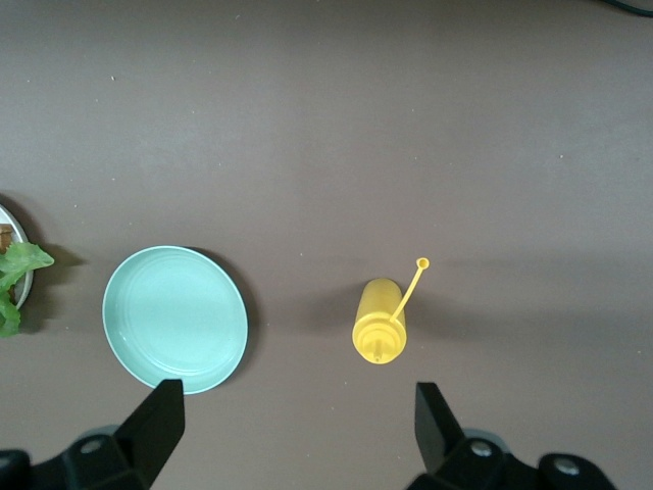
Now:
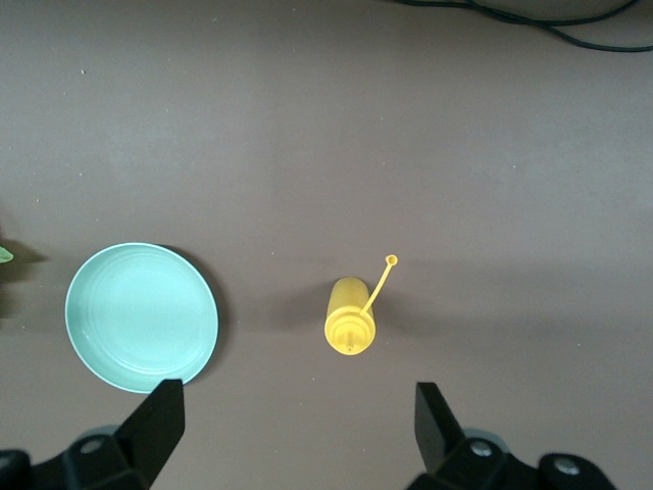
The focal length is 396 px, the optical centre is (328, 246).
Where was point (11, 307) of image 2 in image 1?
[55, 309]
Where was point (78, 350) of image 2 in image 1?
[115, 351]
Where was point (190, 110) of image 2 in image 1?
[216, 111]
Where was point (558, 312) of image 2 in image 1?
[614, 316]
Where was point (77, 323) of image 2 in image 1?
[114, 324]
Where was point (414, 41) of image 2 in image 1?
[447, 24]
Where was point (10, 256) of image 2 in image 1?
[52, 260]
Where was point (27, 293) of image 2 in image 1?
[68, 295]
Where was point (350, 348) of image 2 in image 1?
[378, 358]
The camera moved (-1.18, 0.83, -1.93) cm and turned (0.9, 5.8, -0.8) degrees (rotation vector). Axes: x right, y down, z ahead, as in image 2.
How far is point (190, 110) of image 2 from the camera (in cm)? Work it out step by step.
Match in image 1: (216, 111)
Lens distortion: small
Without the rotation = (216, 111) rotated by (-0.9, -5.8, 0.8) degrees = (174, 112)
Disparity in x = 174 - 190 = -16 px
Pixels from centre = 174 - 328 = -154 px
Depth = (focal length * move right - pixels from centre * move ahead) / disparity = (396 * (-1.18) - (-154) * (-1.93)) / (-16) = (-467.28 - 297.22) / (-16) = -764.5 / (-16) = 47.8 cm
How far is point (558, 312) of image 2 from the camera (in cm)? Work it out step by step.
Match in image 1: (614, 316)
Lens distortion: small
Without the rotation = (614, 316) rotated by (-0.9, -5.8, 0.8) degrees = (557, 321)
Disparity in y = 321 - 312 = 9 px, too small to triangulate
Depth by eye ~ 50.0 cm
